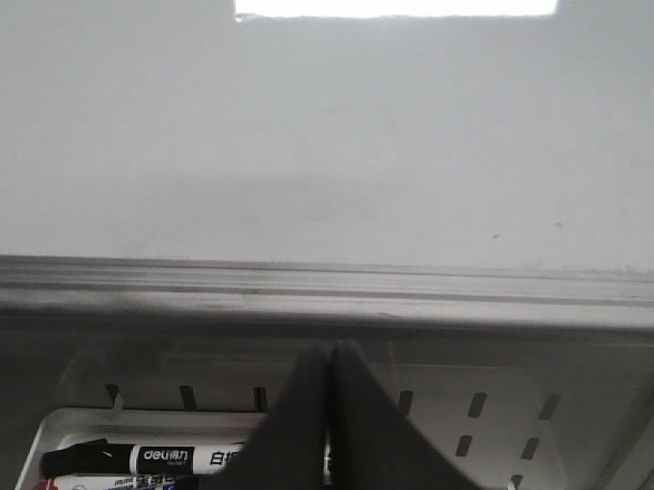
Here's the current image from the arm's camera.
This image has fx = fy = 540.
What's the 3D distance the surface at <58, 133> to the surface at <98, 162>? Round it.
Roughly 0.02m.
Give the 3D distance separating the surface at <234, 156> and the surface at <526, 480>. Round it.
It's about 0.28m.
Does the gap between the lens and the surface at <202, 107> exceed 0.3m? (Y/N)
N
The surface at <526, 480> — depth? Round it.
I'd estimate 0.35m.
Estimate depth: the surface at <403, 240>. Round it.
Depth: 0.21m.
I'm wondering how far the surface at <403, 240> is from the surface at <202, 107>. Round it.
approx 0.09m
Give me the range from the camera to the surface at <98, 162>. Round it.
Its depth is about 0.20m.
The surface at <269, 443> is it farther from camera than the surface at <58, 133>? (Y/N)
N
